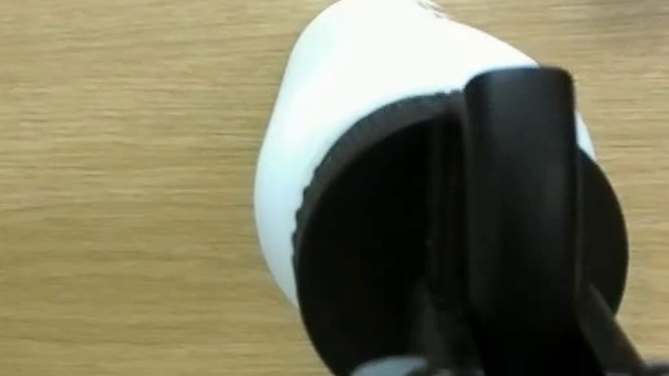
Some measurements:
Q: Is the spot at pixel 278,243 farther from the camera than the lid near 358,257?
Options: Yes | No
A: Yes
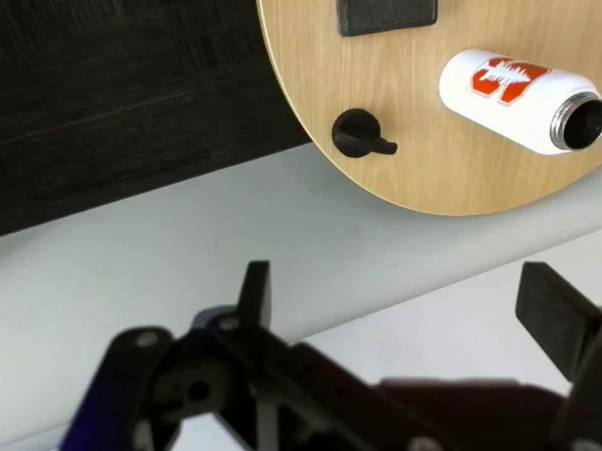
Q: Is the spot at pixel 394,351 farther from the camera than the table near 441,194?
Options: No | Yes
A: No
